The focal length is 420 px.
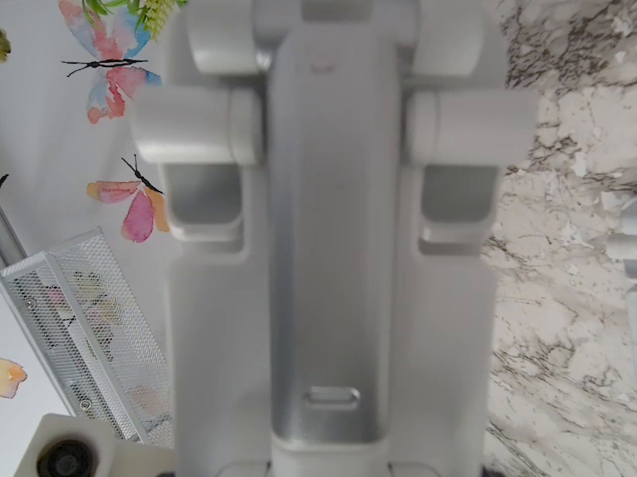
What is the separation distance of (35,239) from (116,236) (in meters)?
0.100

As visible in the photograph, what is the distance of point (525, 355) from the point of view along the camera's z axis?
0.331 m

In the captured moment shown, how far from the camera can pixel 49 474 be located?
145mm

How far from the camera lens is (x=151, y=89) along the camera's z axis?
68 millimetres

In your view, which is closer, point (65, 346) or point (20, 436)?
point (65, 346)

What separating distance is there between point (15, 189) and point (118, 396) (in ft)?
0.952

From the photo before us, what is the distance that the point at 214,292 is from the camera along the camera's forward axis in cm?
7.5

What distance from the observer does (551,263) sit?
10.77 inches

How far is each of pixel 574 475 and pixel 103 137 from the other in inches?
25.69

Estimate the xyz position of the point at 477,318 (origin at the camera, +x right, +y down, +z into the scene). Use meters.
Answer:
(0.029, 0.014, 0.076)

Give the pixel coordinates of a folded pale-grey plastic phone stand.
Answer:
(332, 280)

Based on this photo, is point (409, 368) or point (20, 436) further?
point (20, 436)

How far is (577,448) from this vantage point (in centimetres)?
31.7

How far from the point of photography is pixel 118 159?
599 mm

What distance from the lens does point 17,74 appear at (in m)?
0.548

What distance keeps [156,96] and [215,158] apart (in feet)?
0.041

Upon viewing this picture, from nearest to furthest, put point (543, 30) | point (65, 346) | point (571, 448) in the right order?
point (543, 30) → point (571, 448) → point (65, 346)

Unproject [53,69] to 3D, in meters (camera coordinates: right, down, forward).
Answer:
(-0.351, -0.207, 0.563)
